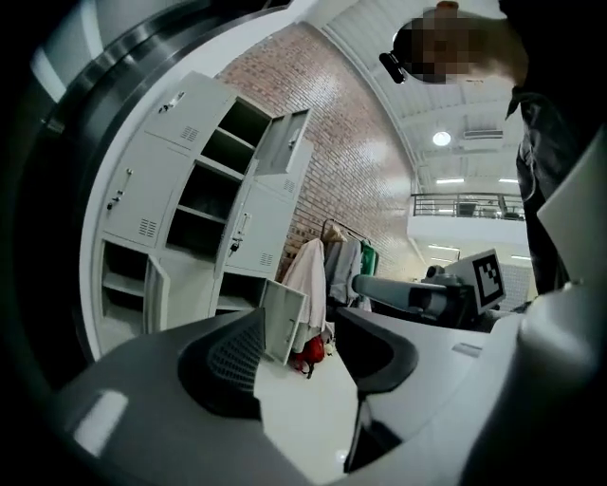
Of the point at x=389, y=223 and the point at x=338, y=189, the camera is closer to the point at x=338, y=189.
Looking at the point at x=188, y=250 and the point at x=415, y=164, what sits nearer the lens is the point at x=188, y=250.
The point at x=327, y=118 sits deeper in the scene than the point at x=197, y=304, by 3.1 ft.
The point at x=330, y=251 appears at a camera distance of 4.9 ft.
